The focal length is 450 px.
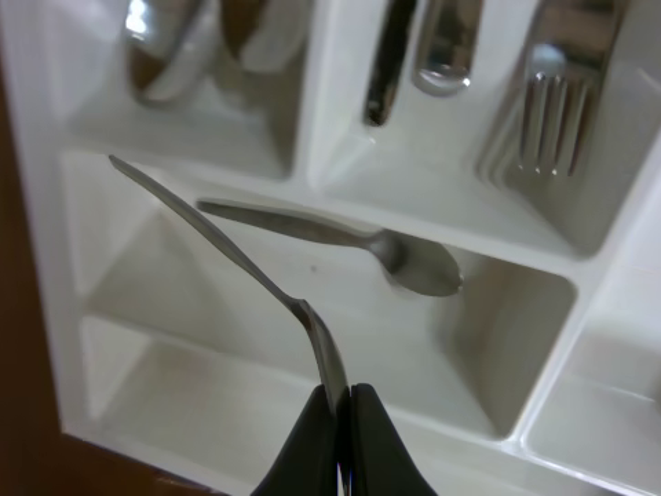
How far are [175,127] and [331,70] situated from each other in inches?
2.76

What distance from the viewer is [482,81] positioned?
16.8 cm

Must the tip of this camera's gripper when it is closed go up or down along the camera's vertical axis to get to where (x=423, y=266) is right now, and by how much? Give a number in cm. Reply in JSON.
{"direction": "up", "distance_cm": 2.6}

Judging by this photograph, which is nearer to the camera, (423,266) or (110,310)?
(423,266)

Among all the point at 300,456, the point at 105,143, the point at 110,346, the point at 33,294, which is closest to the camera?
the point at 300,456

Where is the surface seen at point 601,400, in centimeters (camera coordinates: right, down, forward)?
(12.3, 6.9, 19.7)

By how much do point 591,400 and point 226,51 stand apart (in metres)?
0.22

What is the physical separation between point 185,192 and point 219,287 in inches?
2.01

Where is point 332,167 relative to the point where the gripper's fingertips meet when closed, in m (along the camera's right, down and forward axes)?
(-0.002, -0.064, 0.070)

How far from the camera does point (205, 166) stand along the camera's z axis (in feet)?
0.54

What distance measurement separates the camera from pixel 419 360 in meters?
0.21

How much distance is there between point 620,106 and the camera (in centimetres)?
13.5

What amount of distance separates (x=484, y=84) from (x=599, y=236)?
7.2 cm

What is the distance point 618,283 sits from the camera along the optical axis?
180 mm

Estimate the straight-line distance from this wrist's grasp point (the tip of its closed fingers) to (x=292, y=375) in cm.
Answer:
10.4

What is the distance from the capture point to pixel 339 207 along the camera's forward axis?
0.15 m

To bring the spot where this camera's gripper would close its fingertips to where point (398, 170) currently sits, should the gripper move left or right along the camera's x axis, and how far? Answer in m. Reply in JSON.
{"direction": "right", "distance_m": 0.025}

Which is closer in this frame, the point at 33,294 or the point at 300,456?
the point at 300,456

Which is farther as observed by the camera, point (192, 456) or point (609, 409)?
point (192, 456)

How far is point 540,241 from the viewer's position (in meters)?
0.14

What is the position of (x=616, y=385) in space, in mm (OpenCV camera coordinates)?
(132, 63, 199)

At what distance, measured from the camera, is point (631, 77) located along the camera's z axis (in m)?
0.13

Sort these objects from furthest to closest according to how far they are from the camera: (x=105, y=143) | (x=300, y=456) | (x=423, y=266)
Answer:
1. (x=423, y=266)
2. (x=105, y=143)
3. (x=300, y=456)

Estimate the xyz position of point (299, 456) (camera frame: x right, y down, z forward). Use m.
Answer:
(-0.004, 0.030, 0.064)

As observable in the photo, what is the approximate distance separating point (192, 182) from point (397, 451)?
0.18 metres

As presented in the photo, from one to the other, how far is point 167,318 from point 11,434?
0.905 feet

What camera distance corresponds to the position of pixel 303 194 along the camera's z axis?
15.7 cm
